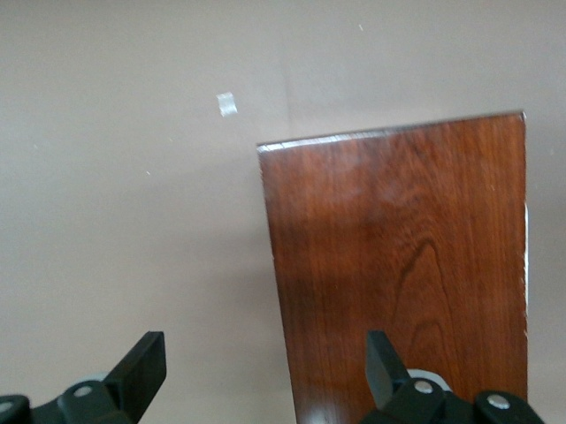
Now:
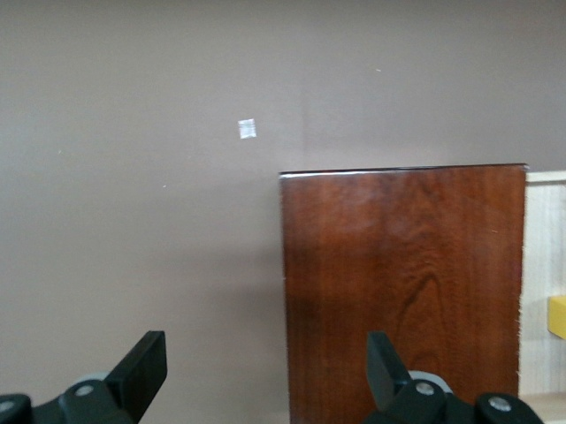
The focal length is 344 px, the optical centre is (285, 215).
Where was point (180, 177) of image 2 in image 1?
[163, 161]
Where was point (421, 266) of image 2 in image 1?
[416, 231]
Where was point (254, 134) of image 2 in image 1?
[235, 109]
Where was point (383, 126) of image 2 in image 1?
[370, 88]
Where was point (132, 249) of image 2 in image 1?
[122, 240]
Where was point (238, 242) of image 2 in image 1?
[230, 224]
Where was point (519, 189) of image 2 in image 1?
[517, 140]
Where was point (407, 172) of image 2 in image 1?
[393, 132]
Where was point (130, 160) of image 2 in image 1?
[109, 149]
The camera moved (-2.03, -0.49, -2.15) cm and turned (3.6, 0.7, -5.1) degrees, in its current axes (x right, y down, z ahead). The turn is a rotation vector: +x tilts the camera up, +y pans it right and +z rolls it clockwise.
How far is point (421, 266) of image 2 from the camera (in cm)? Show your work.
In image 1: (416, 231)
Lens distortion: small
With the camera's turn undone = (416, 231) rotated by (-3.6, -0.7, 5.1) degrees = (409, 264)
Disparity in x = 409 − 421 = -12 px
Pixels from centre = 409 − 285 = 124 px
Depth = (focal length × move right − pixels from centre × move ahead) / disparity = (344 × (-2.03) − 124 × (-2.15)) / (-12) = (-698.32 − (-266.6)) / (-12) = -431.72 / (-12) = 36.0 cm
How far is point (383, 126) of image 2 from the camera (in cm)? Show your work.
In image 1: (370, 88)
Lens distortion: small
With the camera's turn undone = (370, 88) rotated by (-3.6, -0.7, 5.1) degrees = (374, 120)
Disparity in x = 374 − 383 = -9 px, too small to triangulate
Estimated depth ≈ 55.0 cm
